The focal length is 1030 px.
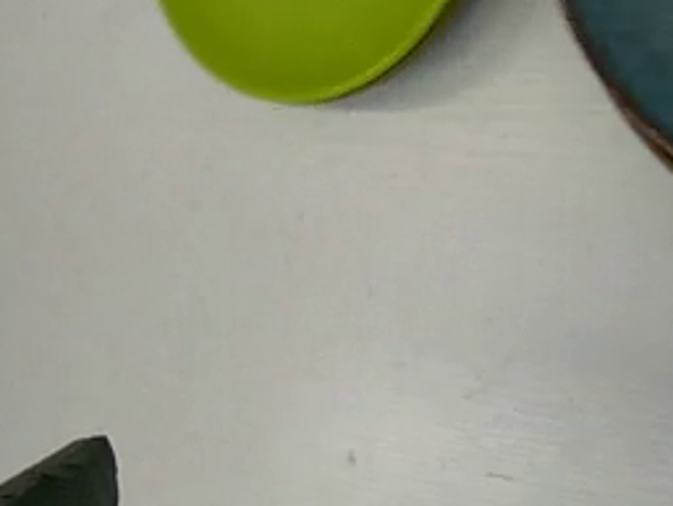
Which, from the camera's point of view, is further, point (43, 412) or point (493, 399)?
point (43, 412)

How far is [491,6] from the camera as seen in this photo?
0.341m

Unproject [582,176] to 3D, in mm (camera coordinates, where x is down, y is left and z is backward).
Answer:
(-24, -79, -328)

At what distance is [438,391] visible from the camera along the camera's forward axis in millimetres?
364

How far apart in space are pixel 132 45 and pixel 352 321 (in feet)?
0.497

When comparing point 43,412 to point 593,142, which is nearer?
point 593,142

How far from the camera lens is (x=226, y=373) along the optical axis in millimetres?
421

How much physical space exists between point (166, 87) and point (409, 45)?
13.4cm

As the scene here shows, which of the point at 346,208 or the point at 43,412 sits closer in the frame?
the point at 346,208

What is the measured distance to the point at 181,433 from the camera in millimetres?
439

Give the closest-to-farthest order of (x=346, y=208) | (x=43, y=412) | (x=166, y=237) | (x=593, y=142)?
1. (x=593, y=142)
2. (x=346, y=208)
3. (x=166, y=237)
4. (x=43, y=412)

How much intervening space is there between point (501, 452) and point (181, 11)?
0.198 m

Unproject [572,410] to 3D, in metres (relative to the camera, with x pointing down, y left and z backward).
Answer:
(0.052, -0.078, -0.336)

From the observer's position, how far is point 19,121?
0.479 meters

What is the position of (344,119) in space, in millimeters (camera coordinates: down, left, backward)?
(-48, -3, -378)

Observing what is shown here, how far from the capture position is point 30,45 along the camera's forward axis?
1.545 feet

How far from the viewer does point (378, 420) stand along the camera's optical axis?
1.250 feet

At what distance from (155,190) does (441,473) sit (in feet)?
0.552

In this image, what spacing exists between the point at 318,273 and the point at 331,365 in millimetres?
35

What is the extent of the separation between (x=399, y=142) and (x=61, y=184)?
0.578 ft

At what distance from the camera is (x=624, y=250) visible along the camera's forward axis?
1.054 ft

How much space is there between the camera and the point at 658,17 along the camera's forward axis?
0.288 m

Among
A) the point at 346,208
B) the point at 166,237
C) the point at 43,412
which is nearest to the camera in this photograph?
the point at 346,208
